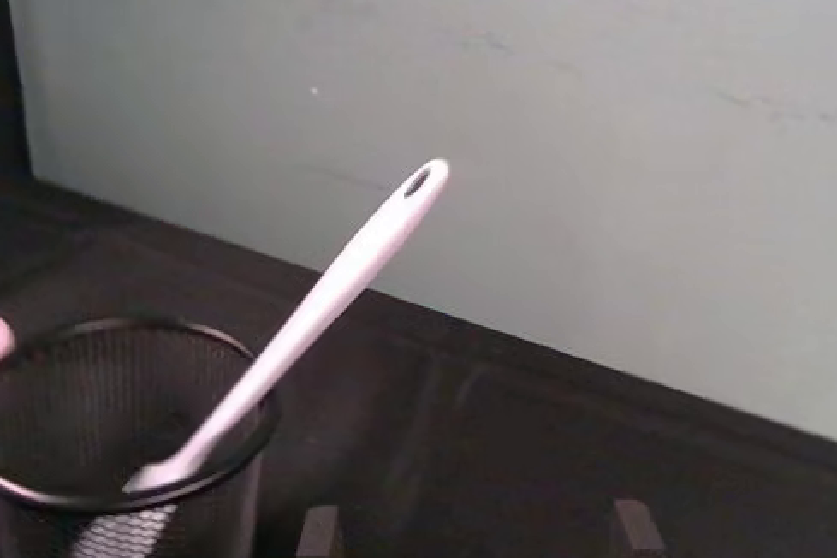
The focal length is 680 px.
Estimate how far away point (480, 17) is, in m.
0.665
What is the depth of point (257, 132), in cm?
79.5
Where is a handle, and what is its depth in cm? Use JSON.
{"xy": [403, 211], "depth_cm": 20.1}
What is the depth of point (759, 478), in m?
0.378
